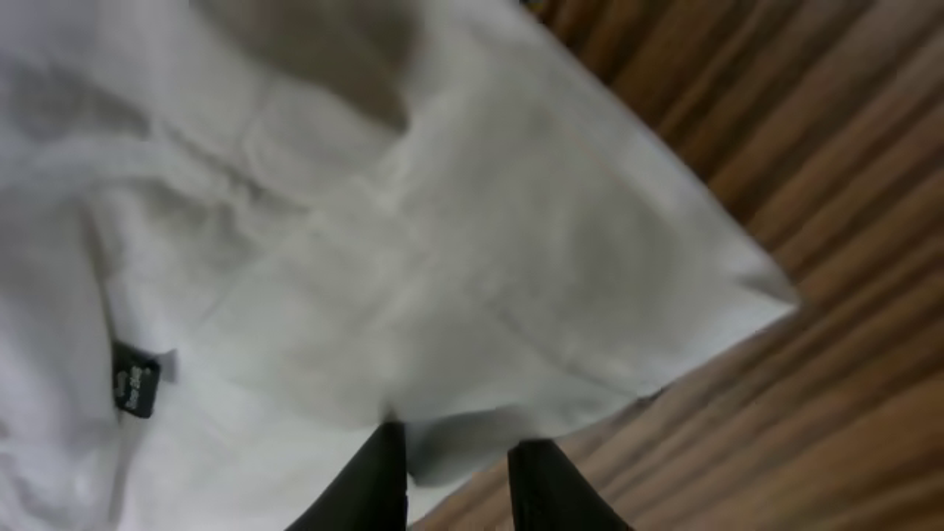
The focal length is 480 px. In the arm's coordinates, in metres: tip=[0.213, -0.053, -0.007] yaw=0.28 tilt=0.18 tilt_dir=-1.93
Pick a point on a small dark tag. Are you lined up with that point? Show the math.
Small dark tag: pixel (136, 379)
Going straight down, the gripper lands at: (467, 431)
Error right in the image ≈ -0.071 m
Error up in the image ≈ 0.006 m
Image right, in the arm's axes = (cos(yaw), sin(yaw)) = (cos(0.28), sin(0.28)) = (0.961, 0.276)
Image up, in the arm's axes = (-sin(yaw), cos(yaw)) = (-0.276, 0.961)
Move = error right × image right + error up × image up = -0.071 × (0.961, 0.276) + 0.006 × (-0.276, 0.961) = (-0.070, -0.014) m
Target = tip + move = (0.213, -0.053) + (-0.070, -0.014) = (0.143, -0.067) m
Distance to move = √((-0.070)² + (-0.014)²) = 0.071 m
Lined up (within 0.02 m)? 0.071 ≥ 0.02, so no
